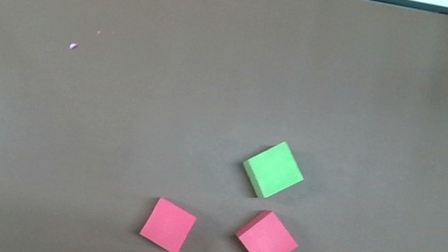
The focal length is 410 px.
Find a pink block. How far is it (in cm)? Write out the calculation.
Location: (265, 238)
Endpoints: (249, 251), (283, 226)
Size in the image = sqrt((283 - 249)^2 + (251 - 226)^2) = 42 px
Real size: about 5.9 cm
Distance from the camera = focal length * real size / size in the image = 410 * 5.9 / 42 = 57.6 cm
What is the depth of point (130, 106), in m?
0.64
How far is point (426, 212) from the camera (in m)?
0.62
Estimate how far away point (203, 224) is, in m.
0.63
